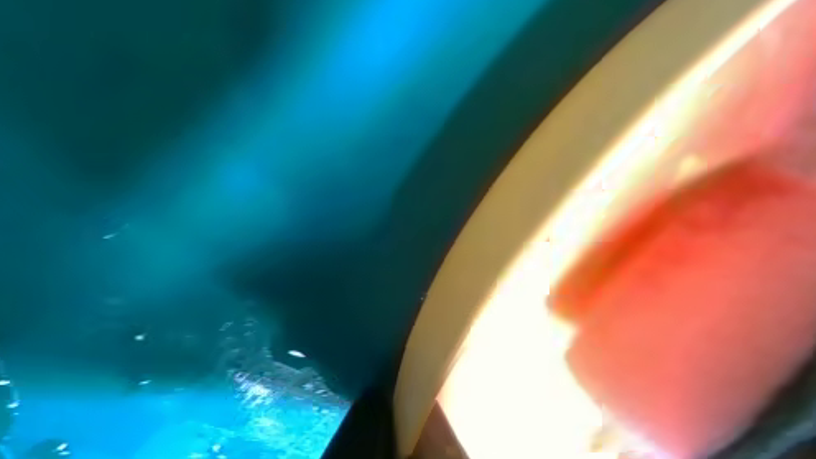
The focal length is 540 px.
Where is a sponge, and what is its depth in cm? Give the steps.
Position in the image: (729, 296)
Edge pixels: (677, 191), (810, 438)
Size in the image = sqrt((810 - 677)^2 + (438 - 191)^2) = 281 px
True size: about 4.4 cm
Depth = focal length * true size / size in the image = 540 * 4.4 / 281 = 8.5 cm
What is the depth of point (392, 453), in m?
0.077
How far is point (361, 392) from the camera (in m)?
0.095
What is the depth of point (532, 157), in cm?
7.8
